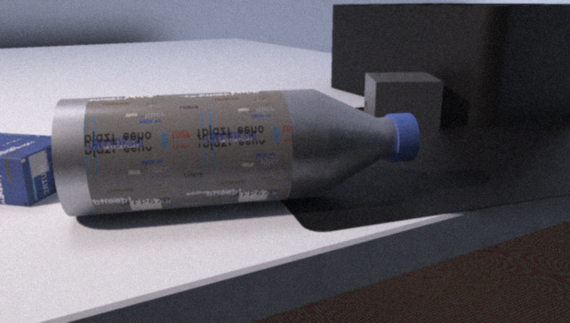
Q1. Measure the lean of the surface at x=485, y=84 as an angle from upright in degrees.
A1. 0

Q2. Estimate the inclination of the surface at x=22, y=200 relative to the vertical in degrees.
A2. 0

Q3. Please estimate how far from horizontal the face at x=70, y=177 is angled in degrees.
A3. 87

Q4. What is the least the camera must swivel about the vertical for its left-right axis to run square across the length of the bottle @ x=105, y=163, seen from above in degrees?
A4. 79

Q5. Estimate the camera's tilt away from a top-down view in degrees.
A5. 72

